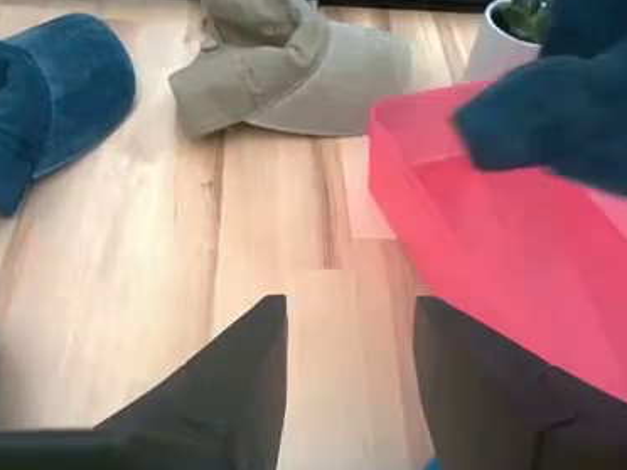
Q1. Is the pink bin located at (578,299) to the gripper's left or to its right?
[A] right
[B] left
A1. [A]

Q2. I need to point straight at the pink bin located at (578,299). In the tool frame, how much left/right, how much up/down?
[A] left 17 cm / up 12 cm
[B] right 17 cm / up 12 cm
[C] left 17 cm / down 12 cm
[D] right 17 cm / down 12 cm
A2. [D]

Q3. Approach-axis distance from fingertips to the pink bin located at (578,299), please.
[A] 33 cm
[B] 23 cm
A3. [B]

